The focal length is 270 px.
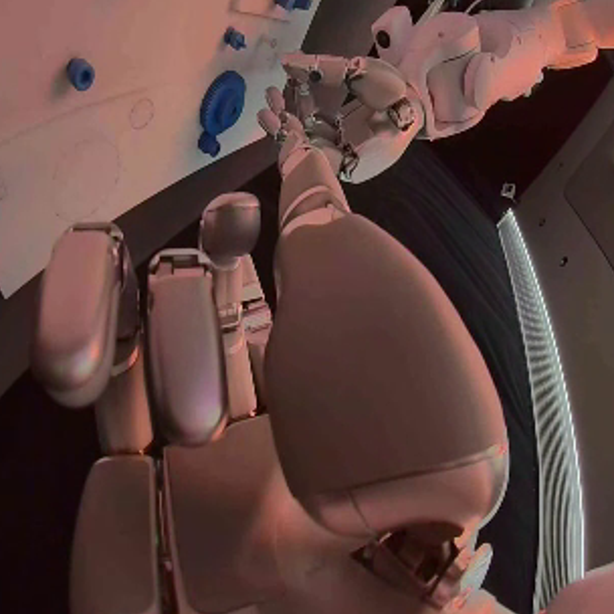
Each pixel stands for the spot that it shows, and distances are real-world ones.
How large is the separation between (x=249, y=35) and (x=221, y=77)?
0.047 meters

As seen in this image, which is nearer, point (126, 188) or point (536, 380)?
point (126, 188)

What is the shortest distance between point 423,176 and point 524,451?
1739 mm

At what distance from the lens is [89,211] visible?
18.1 centimetres

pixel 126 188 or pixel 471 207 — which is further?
pixel 471 207

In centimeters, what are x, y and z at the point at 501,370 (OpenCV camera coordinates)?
(114.7, 34.2, 137.9)

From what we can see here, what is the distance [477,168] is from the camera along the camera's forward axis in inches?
97.53

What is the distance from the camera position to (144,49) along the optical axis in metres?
0.131

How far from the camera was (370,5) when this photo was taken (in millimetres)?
394

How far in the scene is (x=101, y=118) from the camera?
138 mm

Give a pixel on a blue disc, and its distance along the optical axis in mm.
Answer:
(221, 101), 233 mm

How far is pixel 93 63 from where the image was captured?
10.6cm

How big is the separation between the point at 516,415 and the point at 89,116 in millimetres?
1866

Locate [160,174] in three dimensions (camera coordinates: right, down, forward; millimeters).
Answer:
(-151, -104, 239)

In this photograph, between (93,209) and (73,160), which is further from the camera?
(93,209)

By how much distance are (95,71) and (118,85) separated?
22 mm

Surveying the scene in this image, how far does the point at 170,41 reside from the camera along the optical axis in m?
0.144

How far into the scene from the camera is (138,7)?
0.104 m
